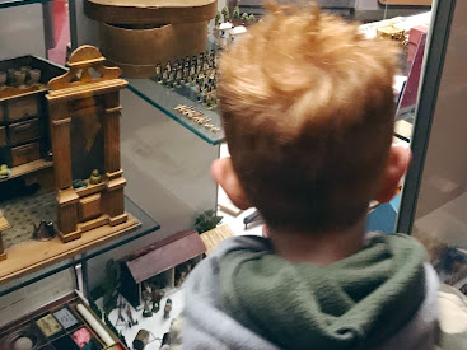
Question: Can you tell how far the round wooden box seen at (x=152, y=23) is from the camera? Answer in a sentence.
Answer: The round wooden box seen at (x=152, y=23) lies at roughly 159.8 cm from the camera.

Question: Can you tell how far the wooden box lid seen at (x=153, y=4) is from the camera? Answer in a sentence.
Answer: The wooden box lid seen at (x=153, y=4) lies at roughly 158.6 cm from the camera.

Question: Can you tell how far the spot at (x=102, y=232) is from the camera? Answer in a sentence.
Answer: The spot at (x=102, y=232) lies at roughly 154.3 cm from the camera.

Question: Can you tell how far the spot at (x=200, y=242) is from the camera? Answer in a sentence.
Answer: The spot at (x=200, y=242) lies at roughly 191.9 cm from the camera.

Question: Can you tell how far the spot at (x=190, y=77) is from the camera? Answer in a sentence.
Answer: The spot at (x=190, y=77) lies at roughly 162.8 cm from the camera.

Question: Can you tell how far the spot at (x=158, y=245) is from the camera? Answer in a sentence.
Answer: The spot at (x=158, y=245) lies at roughly 188.2 cm from the camera.

